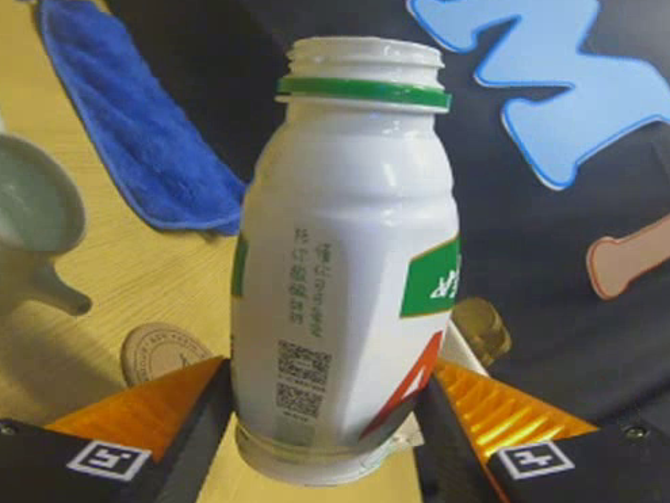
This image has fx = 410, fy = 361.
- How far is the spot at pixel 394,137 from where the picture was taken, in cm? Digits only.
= 8.8
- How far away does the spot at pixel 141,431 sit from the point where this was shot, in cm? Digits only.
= 8.8
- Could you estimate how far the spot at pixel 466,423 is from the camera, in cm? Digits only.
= 10.0
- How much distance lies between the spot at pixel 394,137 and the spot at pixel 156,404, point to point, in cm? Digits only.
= 10.5
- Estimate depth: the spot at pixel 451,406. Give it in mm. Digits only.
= 110
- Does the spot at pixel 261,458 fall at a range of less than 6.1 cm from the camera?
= No.
